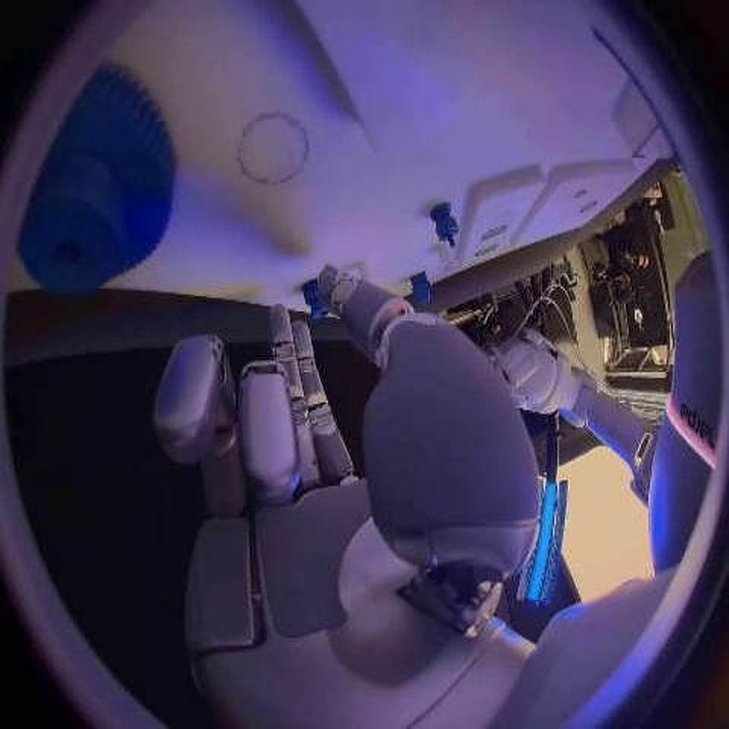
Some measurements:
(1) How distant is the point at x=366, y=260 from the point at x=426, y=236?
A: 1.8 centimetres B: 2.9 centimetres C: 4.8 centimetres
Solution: C
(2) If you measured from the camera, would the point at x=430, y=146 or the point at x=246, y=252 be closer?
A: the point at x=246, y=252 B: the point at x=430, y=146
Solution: B
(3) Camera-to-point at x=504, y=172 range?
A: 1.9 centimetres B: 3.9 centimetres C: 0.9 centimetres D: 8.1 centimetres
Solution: D
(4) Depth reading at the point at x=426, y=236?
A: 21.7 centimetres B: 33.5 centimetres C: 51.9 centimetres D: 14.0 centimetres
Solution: D
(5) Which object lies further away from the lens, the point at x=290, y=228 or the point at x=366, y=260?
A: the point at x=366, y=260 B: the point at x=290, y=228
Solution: A
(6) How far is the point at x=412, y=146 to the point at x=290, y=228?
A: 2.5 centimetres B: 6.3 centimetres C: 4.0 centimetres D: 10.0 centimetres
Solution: B
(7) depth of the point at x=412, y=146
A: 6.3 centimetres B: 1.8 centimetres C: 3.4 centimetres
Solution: A
